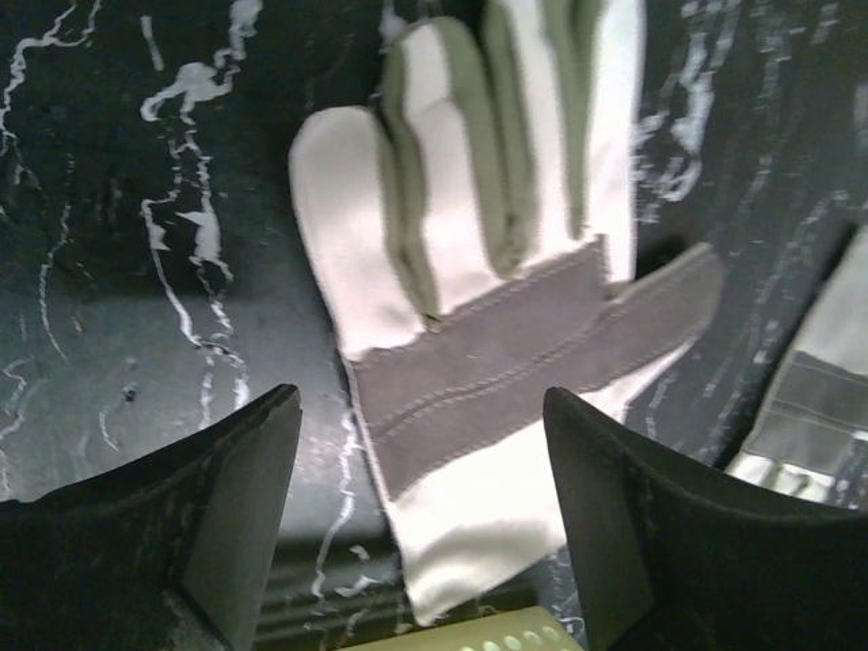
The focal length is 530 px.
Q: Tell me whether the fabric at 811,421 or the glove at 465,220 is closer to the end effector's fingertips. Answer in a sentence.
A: The glove is the closer one.
